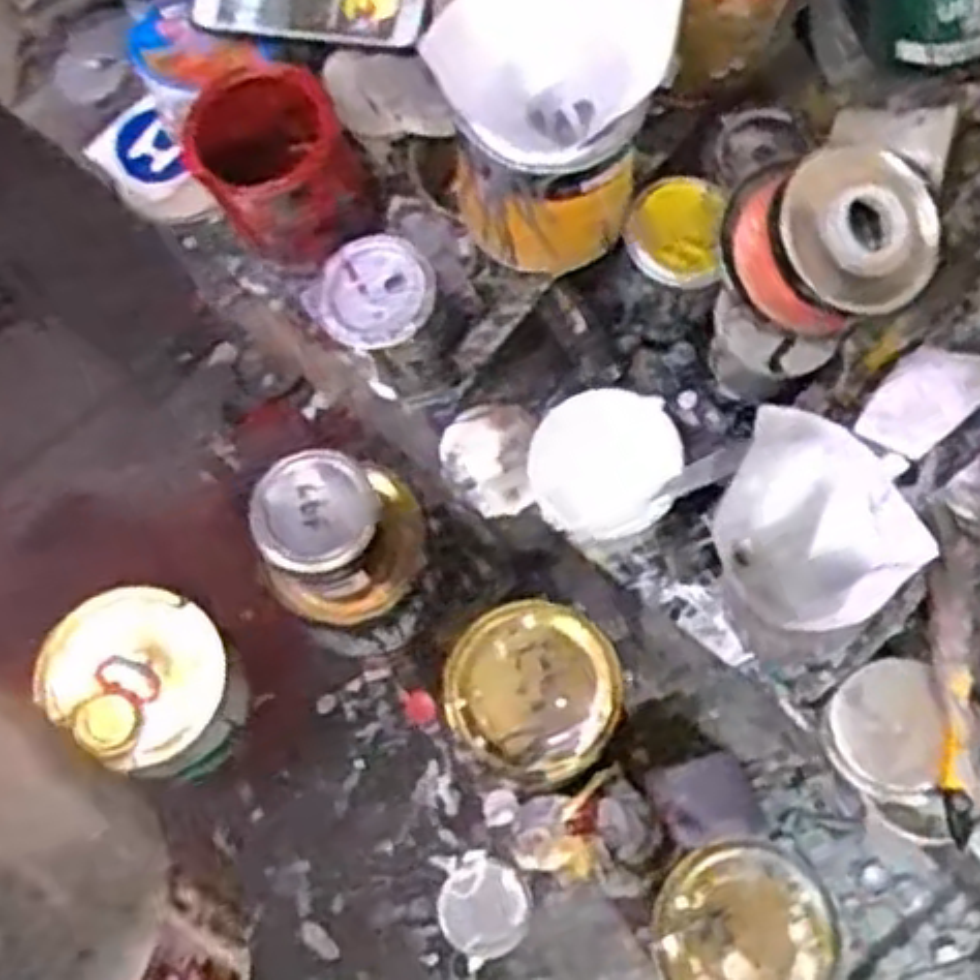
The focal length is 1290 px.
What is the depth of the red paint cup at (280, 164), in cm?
85.1
